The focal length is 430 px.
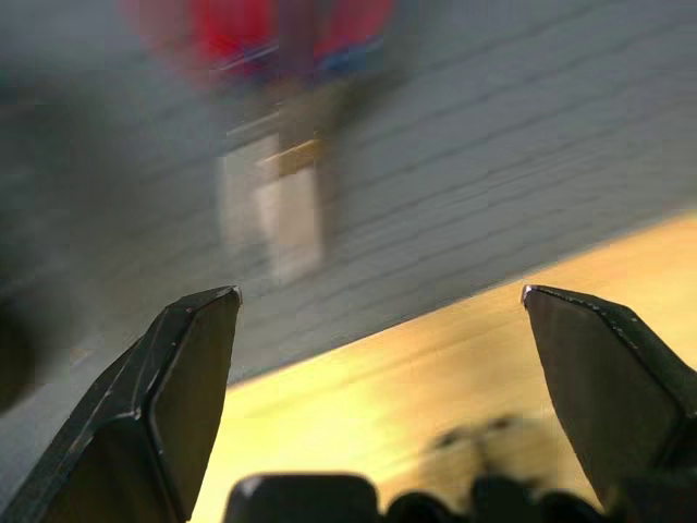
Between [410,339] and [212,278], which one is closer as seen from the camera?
[212,278]

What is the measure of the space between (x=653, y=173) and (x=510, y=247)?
0.334 ft

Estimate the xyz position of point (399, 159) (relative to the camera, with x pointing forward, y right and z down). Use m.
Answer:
(0.219, 0.026, -0.053)

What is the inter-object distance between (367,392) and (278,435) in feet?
0.217

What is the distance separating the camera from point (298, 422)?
0.945 feet

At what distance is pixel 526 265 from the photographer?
30.3 centimetres

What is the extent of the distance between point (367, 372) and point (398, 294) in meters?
0.058

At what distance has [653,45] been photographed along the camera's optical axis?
0.210m

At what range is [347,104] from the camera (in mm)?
191

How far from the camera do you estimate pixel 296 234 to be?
9.32 inches

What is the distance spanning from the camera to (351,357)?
30.9 cm

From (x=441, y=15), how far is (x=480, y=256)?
0.155 m

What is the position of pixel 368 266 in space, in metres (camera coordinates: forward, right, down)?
(0.267, 0.012, 0.002)

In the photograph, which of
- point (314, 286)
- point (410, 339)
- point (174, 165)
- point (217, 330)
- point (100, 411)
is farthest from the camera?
point (410, 339)

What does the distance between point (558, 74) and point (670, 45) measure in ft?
0.201

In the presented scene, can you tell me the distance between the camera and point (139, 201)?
20.1cm

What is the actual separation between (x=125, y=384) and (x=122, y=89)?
144 mm

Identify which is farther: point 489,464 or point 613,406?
point 489,464

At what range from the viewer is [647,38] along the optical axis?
20.7 centimetres

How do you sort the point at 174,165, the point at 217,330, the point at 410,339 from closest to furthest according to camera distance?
the point at 217,330 → the point at 174,165 → the point at 410,339

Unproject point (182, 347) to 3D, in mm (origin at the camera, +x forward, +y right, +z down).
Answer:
(71, -27, 14)

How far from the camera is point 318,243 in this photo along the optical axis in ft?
0.804

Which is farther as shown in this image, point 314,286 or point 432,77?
point 314,286
